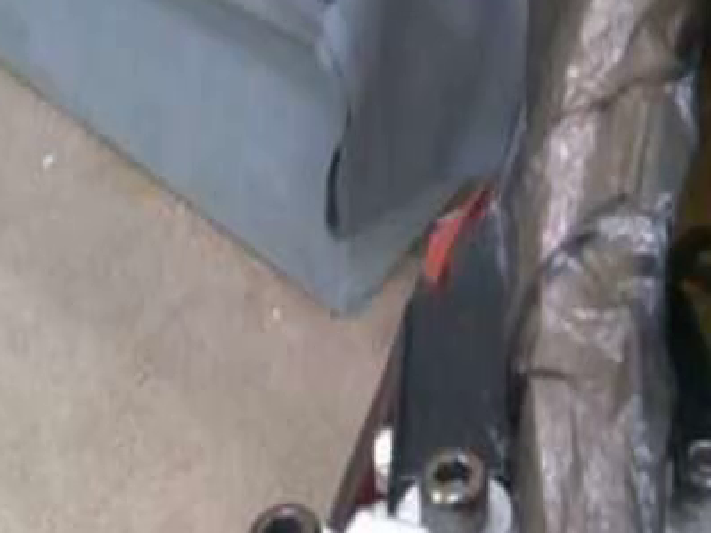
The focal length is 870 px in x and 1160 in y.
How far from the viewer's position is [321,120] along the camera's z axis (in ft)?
1.875

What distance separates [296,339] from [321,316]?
0.026m

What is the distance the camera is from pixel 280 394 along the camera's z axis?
0.636 metres

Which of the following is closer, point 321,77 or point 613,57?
point 613,57

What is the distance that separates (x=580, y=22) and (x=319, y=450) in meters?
0.515

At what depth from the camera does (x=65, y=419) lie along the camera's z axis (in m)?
0.606

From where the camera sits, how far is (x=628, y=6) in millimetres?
112

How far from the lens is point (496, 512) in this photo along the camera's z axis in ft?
0.339

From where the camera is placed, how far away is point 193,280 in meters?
0.686

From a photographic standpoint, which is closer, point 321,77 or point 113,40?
point 321,77

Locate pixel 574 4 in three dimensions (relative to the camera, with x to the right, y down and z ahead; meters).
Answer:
(0.029, -0.026, 0.115)

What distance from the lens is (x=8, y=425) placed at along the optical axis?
59.8cm

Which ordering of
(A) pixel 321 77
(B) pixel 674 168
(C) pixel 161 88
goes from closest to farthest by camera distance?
(B) pixel 674 168 < (A) pixel 321 77 < (C) pixel 161 88

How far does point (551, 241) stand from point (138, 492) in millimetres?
516

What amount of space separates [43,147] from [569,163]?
0.713 meters

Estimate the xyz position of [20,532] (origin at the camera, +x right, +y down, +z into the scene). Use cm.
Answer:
(-20.2, 12.1, 55.8)

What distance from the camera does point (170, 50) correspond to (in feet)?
2.107

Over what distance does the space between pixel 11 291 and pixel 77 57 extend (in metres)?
0.158

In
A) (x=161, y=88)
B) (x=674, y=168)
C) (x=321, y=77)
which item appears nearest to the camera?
(x=674, y=168)

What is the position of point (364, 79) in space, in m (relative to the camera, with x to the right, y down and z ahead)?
(0.005, -0.077, 0.482)

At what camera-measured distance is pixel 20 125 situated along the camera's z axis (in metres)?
0.773

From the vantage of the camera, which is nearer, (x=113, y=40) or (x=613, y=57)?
(x=613, y=57)

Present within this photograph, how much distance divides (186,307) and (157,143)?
4.40 inches
